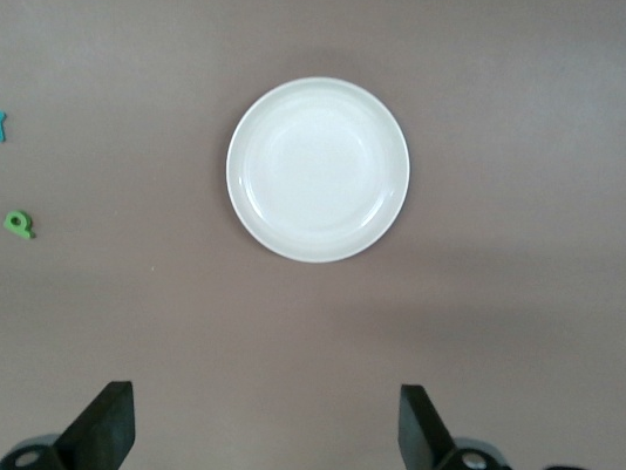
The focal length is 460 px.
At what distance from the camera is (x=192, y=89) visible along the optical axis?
0.489 m

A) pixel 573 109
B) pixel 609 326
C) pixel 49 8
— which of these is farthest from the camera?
pixel 609 326

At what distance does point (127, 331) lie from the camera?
0.545m

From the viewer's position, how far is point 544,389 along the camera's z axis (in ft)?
1.926

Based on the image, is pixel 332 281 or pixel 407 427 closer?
pixel 407 427

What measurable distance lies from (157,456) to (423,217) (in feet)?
1.495

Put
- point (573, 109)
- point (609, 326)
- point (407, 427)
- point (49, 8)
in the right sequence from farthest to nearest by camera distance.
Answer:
point (609, 326), point (573, 109), point (49, 8), point (407, 427)

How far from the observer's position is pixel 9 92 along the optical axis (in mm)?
479

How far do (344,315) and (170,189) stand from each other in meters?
0.253

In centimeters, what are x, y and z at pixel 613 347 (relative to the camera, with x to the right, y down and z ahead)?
(37.9, 14.2, 57.9)

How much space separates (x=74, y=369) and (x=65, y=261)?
0.139m

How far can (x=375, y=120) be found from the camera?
491 mm

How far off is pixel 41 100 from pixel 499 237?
1.779 feet

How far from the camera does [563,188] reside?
1.747 feet

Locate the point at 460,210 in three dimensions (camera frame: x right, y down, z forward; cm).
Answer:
(17.1, -2.9, 53.2)

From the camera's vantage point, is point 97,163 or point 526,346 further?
point 526,346

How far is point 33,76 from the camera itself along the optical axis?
47.7 centimetres

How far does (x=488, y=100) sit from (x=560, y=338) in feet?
1.014

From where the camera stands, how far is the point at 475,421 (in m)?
0.591

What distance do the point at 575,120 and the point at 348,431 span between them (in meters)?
0.464

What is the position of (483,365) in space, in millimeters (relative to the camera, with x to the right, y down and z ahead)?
(214, 164, 575)

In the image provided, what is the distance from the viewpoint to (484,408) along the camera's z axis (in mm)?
588

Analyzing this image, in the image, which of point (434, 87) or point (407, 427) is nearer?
point (407, 427)
